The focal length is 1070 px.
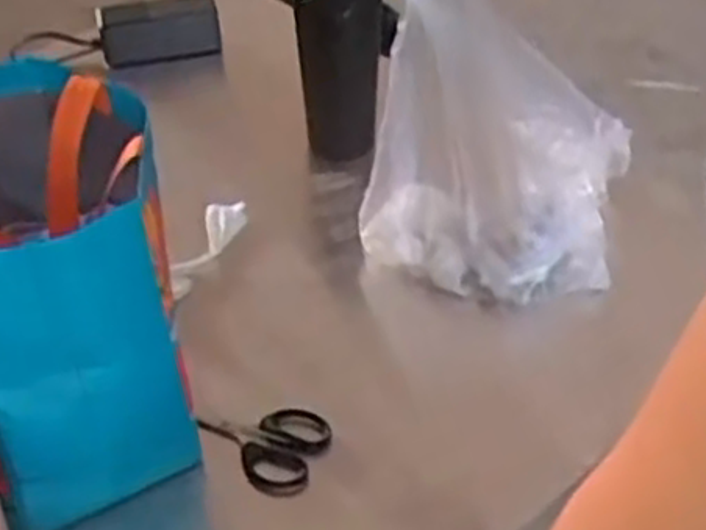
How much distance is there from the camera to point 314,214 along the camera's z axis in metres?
1.01

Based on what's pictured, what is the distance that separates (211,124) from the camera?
120.4 cm

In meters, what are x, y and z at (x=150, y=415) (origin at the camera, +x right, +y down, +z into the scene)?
(-0.135, 0.100, 0.724)

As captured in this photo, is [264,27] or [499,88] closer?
[499,88]

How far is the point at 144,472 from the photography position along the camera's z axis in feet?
2.47

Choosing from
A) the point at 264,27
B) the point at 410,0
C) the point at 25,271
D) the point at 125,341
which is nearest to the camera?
the point at 25,271

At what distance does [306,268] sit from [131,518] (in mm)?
287

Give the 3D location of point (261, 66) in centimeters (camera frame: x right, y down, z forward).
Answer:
(-10.6, -23.1, 123.0)

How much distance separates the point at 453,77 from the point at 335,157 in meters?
0.23

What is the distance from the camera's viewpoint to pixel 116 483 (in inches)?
29.34

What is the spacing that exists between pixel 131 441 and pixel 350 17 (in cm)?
46.8

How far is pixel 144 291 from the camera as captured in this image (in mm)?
658

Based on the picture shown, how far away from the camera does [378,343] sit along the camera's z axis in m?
0.90

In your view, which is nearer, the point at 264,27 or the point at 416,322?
the point at 416,322

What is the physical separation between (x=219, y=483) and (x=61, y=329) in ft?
0.76

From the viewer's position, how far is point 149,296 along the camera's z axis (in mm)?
662

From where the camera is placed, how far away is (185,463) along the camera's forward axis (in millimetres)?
773

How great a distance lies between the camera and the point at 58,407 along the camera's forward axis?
2.243ft

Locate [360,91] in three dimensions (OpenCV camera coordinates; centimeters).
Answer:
(0.7, -17.4, 106.1)

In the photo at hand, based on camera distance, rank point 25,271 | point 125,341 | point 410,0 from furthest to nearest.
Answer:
point 410,0, point 125,341, point 25,271

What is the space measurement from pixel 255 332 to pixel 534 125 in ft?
0.94

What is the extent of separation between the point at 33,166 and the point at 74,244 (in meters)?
0.25

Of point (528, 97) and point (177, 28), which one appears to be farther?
point (177, 28)
